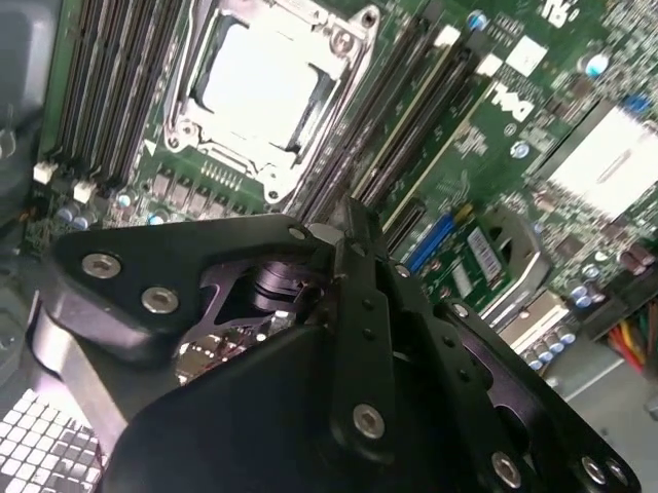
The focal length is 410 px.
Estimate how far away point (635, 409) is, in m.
0.208
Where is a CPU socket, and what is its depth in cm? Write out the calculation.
Position in the image: (268, 74)
Opposite edges: (177, 67), (342, 110)
Span in the image = √((342 − 177)² + (110 − 67)²) = 171 px
Physical span ≈ 7.7 cm
Distance = focal length × physical span / span in the image = 410 × 7.7 / 171 = 18.5 cm
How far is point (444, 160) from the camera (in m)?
0.202
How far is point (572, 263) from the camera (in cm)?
22.7
